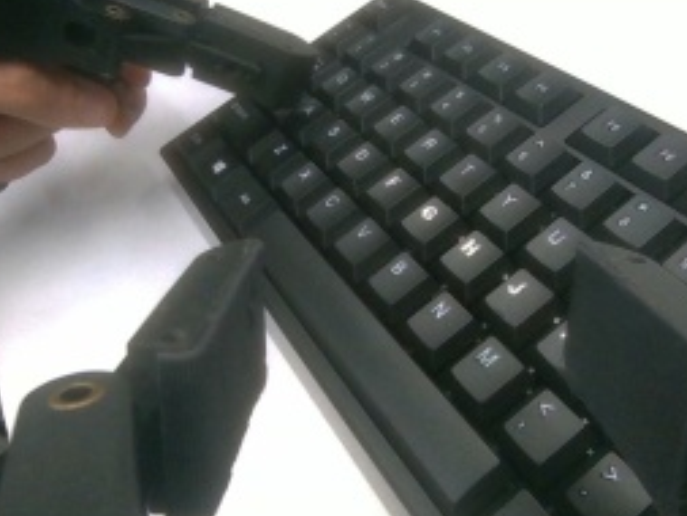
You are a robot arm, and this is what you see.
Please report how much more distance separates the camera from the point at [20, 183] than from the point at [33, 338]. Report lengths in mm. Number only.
65
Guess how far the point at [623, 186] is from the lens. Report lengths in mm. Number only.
163
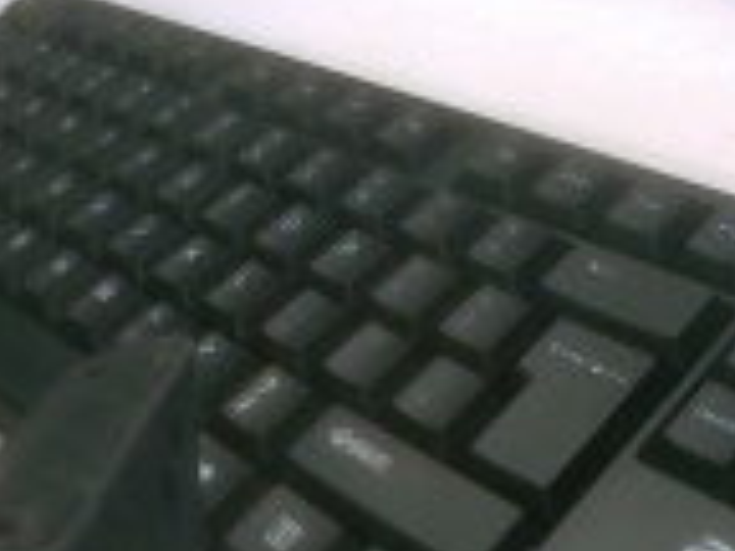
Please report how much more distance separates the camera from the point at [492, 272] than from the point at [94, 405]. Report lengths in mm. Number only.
135
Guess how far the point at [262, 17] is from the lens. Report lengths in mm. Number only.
381
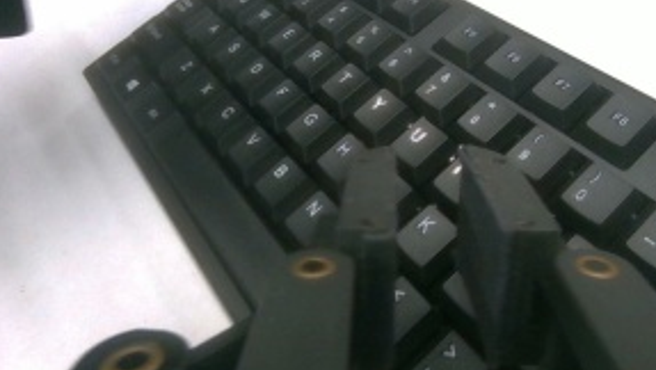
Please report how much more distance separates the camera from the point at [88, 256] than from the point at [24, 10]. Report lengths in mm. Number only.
83
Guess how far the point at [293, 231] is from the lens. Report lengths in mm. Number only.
146
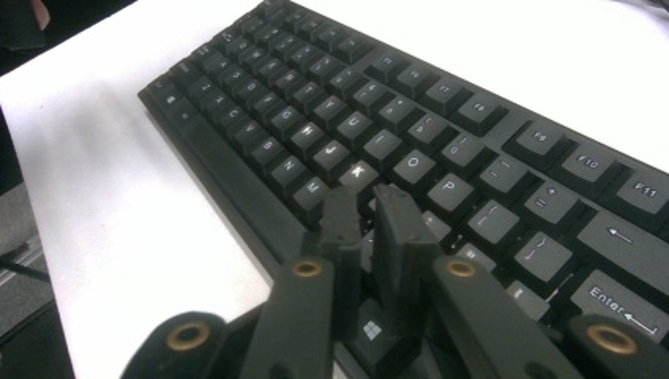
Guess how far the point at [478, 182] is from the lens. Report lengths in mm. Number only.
133
